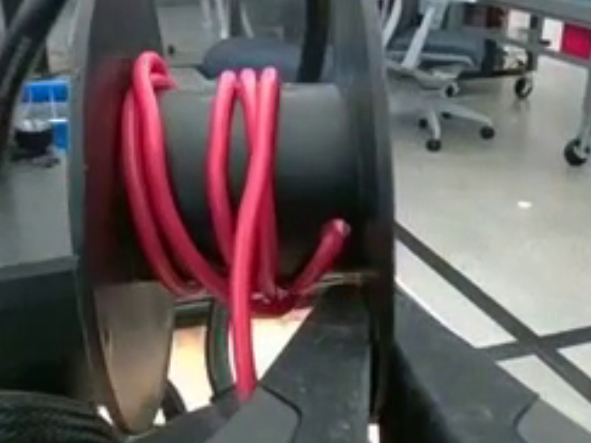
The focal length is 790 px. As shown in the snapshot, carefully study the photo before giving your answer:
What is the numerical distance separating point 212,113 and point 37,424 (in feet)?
0.388

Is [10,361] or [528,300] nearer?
[10,361]

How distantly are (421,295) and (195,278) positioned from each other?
2315 millimetres

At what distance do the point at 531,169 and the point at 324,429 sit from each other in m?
3.553

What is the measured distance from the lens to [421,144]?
12.057 ft

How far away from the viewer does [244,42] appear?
9.891 ft

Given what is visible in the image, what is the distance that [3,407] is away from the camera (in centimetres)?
19.6

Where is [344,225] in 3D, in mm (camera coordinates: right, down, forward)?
(7, 0, 114)

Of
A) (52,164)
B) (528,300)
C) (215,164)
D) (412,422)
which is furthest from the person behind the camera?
(528,300)

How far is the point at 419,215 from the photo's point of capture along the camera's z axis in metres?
2.931

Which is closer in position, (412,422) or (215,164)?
(412,422)

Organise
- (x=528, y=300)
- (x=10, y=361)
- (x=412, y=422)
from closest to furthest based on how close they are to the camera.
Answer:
(x=412, y=422) < (x=10, y=361) < (x=528, y=300)

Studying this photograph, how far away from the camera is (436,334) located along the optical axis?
0.090 metres

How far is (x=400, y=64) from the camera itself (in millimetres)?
3695

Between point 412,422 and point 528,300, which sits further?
point 528,300

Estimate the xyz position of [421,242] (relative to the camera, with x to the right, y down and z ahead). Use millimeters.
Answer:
(438, 70, 2729)

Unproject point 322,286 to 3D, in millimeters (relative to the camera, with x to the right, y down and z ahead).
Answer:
(4, 10, 123)

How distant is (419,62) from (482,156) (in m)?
0.556

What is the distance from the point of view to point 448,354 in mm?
84

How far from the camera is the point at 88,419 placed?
0.686 ft

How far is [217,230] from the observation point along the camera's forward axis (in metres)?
0.115

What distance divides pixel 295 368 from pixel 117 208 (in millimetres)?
45

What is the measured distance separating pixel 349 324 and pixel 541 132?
4065 millimetres
